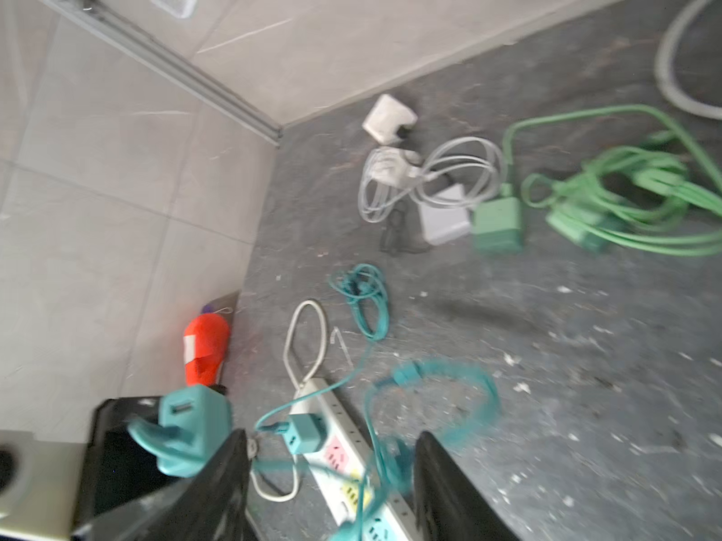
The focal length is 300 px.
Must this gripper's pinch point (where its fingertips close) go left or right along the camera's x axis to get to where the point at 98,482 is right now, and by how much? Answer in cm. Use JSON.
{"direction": "left", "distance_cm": 15.3}

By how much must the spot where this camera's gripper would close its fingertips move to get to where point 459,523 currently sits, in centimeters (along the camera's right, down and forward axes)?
(3.0, -0.3, -3.1)

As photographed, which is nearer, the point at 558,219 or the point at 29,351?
the point at 558,219

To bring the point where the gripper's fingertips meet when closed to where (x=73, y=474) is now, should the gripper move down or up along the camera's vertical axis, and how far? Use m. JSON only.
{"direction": "down", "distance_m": 0.072}

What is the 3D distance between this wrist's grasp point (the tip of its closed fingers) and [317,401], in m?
0.35

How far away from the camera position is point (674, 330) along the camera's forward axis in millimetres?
239

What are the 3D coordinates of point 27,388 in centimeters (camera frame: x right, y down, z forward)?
(-63.4, 21.0, 51.5)

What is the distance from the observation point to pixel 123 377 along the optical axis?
2.049 feet

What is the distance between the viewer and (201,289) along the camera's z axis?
71.7 cm

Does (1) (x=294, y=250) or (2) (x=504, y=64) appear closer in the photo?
(2) (x=504, y=64)

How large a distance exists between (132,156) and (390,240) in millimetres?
566

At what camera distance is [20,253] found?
1.596 ft

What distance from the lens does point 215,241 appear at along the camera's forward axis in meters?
0.73

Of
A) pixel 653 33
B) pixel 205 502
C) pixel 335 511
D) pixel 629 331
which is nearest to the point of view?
pixel 205 502

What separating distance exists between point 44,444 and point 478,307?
1.186 ft

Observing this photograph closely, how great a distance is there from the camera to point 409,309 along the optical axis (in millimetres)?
385

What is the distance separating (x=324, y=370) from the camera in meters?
0.46

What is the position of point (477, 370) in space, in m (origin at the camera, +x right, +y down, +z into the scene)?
(0.115, 0.095, 0.318)

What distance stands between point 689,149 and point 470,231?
16.3 centimetres

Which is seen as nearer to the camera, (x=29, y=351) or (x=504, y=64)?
(x=504, y=64)

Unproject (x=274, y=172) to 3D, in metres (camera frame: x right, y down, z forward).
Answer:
(-0.212, -0.221, 0.714)

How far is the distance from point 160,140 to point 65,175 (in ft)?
0.60

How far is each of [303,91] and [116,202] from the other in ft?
1.44

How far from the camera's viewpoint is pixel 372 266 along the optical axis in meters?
0.43

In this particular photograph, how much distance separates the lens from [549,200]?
29.9 centimetres

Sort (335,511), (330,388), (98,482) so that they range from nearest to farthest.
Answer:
(98,482) < (335,511) < (330,388)

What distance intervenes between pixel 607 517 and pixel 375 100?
0.54m
